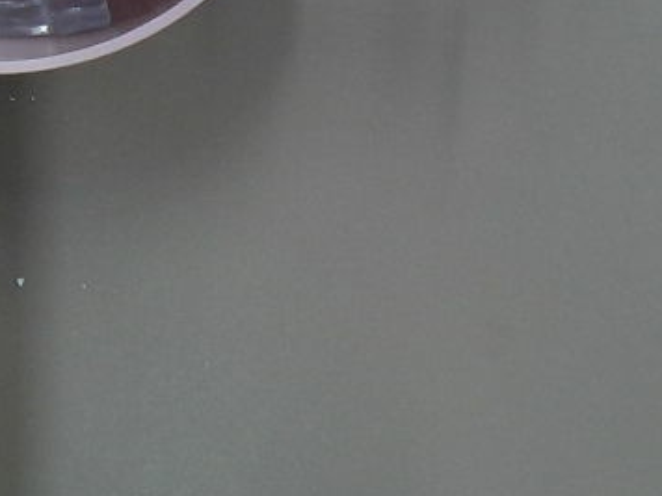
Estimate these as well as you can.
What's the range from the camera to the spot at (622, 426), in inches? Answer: The spot at (622, 426) appears at a camera distance of 15 inches.
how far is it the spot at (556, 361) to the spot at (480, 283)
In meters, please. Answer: Straight-line distance, the spot at (556, 361) to the spot at (480, 283): 0.05 meters.
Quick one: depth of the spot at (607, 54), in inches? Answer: The camera sees the spot at (607, 54) at a depth of 14 inches.
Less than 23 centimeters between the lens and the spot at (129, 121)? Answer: no
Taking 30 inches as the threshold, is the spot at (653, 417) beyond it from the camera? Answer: no
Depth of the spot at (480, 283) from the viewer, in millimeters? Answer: Seen from the camera, the spot at (480, 283) lies at a depth of 375 millimeters.
